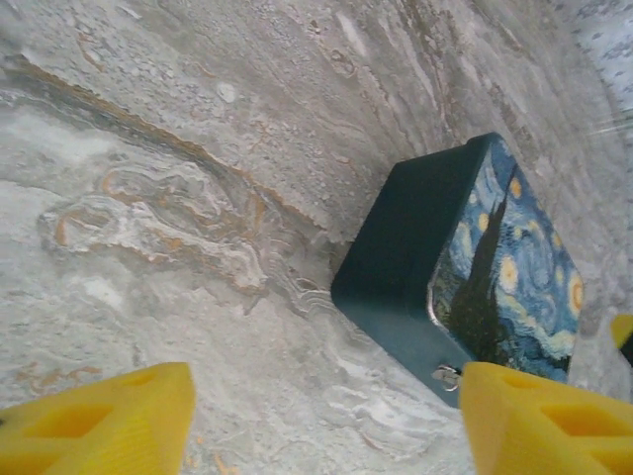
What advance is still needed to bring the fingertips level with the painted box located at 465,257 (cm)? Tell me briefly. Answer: 10.7 cm along the approach axis.
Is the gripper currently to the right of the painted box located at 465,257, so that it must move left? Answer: Nope.
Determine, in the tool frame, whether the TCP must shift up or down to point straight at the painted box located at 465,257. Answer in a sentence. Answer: It's down in the gripper's frame.
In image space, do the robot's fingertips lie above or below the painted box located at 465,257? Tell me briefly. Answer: The robot's fingertips appear below the painted box located at 465,257 in the image.
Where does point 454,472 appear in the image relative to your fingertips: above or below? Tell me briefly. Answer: Point 454,472 appears below the fingertips in the image.
